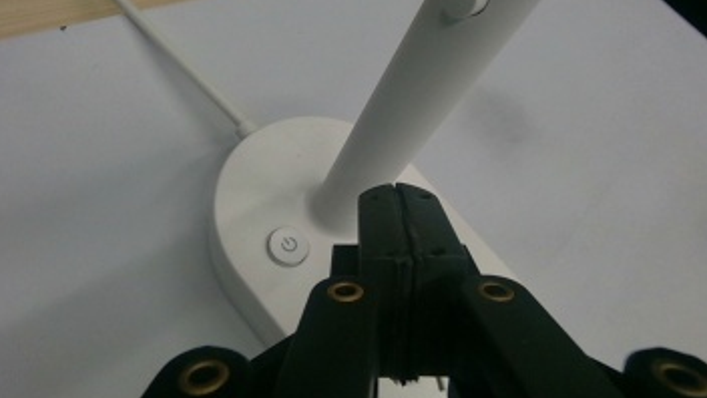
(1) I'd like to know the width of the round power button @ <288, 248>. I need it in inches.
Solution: 0.6 in
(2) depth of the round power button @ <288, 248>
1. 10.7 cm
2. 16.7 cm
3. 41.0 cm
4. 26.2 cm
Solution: 2
